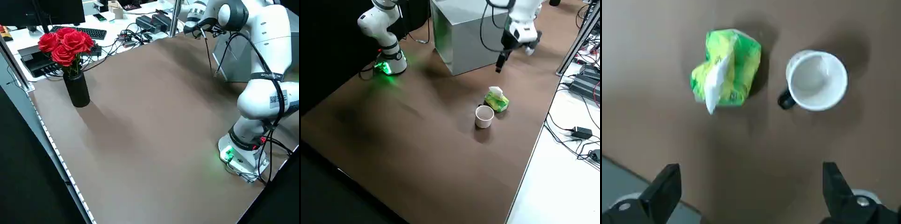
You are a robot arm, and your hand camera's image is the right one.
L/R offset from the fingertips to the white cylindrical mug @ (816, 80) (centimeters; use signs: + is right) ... 10.4
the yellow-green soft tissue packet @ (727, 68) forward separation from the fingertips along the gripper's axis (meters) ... 0.242
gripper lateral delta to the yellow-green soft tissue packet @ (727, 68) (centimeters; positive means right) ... -5.7
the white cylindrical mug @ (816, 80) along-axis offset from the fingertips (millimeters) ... 322
